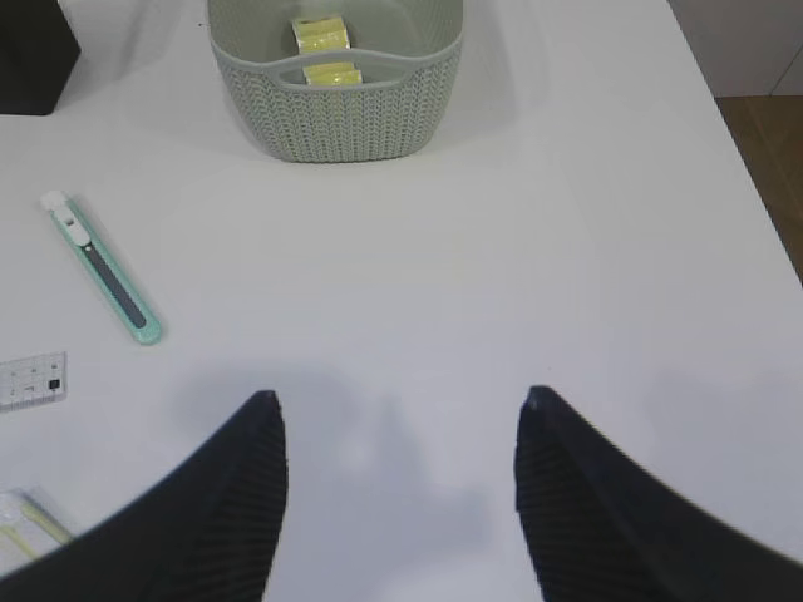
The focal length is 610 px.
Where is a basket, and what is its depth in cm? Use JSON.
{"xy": [405, 40], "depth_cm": 49.2}
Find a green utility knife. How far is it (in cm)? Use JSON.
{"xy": [70, 222], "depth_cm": 37.8}
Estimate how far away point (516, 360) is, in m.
0.345
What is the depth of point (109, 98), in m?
0.448
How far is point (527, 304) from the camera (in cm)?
36.5
